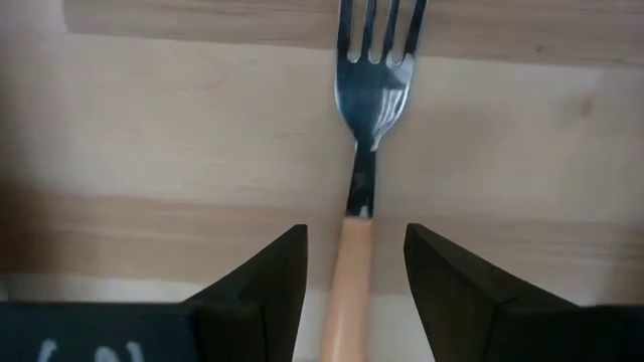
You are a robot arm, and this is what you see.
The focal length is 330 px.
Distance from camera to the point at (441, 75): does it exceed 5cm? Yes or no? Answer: Yes.
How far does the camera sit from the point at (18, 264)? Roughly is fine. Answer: 13cm.
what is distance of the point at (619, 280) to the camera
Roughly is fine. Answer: 12cm.
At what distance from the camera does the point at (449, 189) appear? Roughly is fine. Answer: 11cm.
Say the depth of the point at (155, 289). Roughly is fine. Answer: 13cm.
